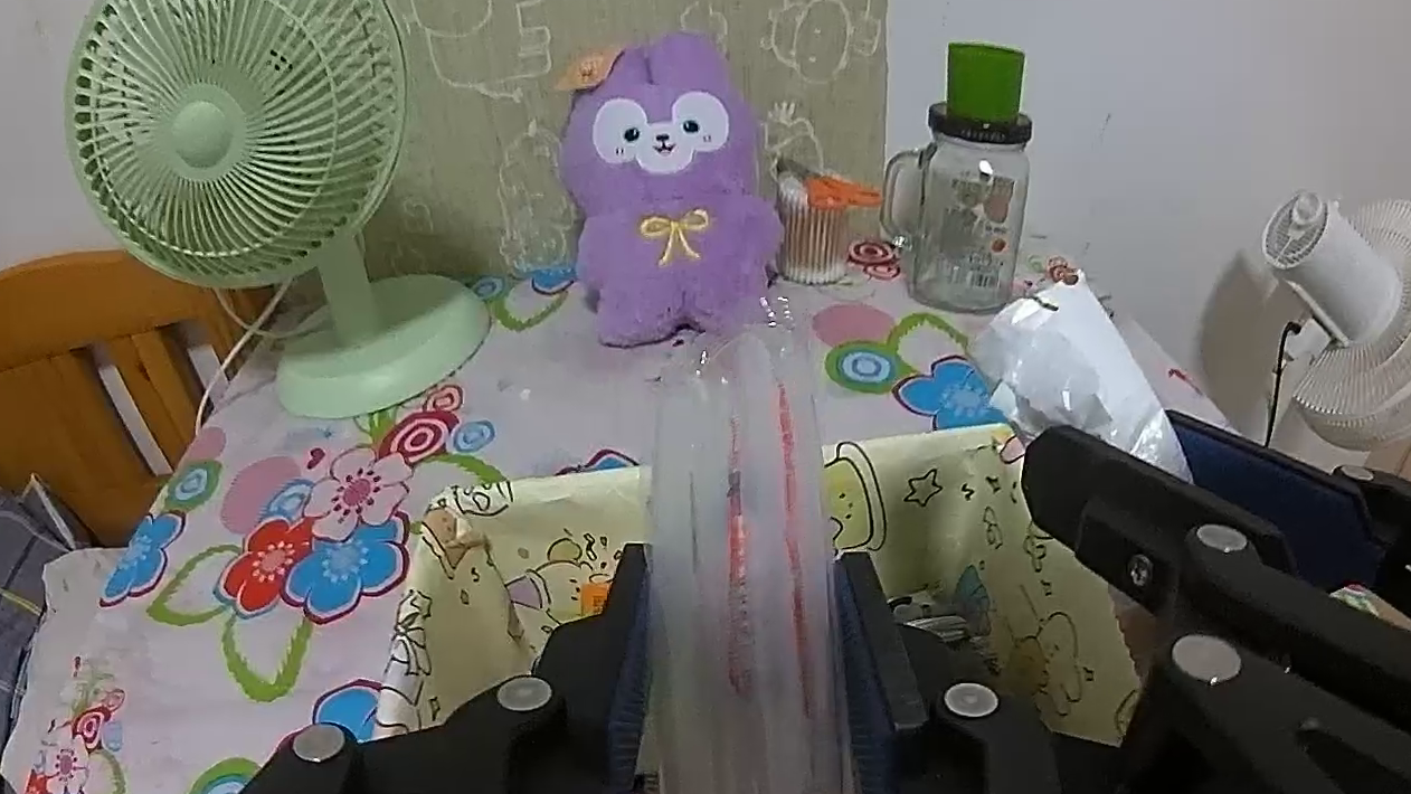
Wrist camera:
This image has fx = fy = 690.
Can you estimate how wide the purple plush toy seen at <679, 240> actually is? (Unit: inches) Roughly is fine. 5
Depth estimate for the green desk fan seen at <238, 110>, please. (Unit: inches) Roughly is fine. 10
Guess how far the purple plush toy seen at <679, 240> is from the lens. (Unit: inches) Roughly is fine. 17
